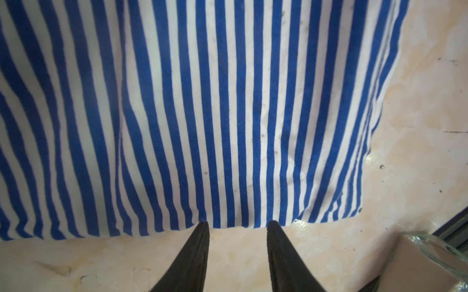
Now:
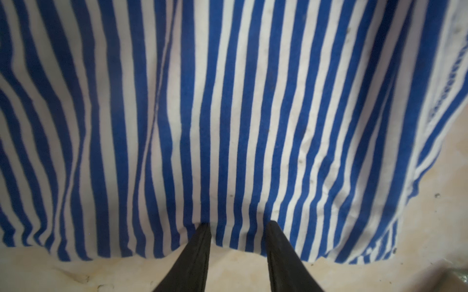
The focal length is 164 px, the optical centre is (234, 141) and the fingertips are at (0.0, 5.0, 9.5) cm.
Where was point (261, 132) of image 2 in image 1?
[223, 112]
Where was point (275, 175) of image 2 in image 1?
[242, 150]
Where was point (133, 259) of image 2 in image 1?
[116, 246]
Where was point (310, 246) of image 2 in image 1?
[285, 212]
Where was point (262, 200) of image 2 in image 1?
[234, 175]
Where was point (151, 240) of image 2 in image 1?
[136, 222]
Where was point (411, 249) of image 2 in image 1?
[367, 217]
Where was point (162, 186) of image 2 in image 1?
[137, 170]
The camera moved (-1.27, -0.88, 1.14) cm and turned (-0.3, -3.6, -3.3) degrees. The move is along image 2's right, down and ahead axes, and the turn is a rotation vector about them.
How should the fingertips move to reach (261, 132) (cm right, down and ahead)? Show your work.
In image 1: (223, 112)
Lens distortion: small
Without the rotation = (223, 112) rotated by (0.3, 3.6, 3.3) degrees = (235, 111)
Shift in x = 235 - 261 = -26 px
Pixels from centre = 235 - 234 = 1 px
Depth = (focal length * move right - pixels from centre * move ahead) / shift = (164 * (-1.27) - 1 * 1.14) / (-26) = (-208.28 - 1.14) / (-26) = -209.42 / (-26) = 8.1 cm
Right of the camera = (x - centre x) * depth / focal length = (261 - 234) * 8.1 / 164 = 1.3 cm
Down from the camera = (y - centre y) * depth / focal length = (132 - 141) * 8.1 / 164 = -0.4 cm
From the fingertips = (right, down, depth) - fingertips = (1.3, -0.4, 8.1) - (0.0, 5.0, 9.5) = (1.3, -5.4, -1.4) cm
Between the fingers? no
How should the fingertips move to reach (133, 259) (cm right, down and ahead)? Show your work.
In image 1: (116, 246)
Lens distortion: small
Without the rotation = (116, 246) rotated by (0.3, 3.6, 3.3) degrees = (126, 234)
Shift in y = 234 - 259 = -25 px
Pixels from centre = 234 - 141 = 93 px
Depth = (focal length * move down - pixels from centre * move ahead) / shift = (164 * (-0.88) - 93 * 1.14) / (-25) = (-144.32 - 106.02) / (-25) = -250.34 / (-25) = 10.0 cm
Right of the camera ~ -6.2 cm
Down from the camera ~ 6.8 cm
From the fingertips = (right, down, depth) - fingertips = (-6.2, 6.8, 10.0) - (0.0, 5.0, 9.5) = (-6.2, 1.8, 0.5) cm
Between the fingers? no
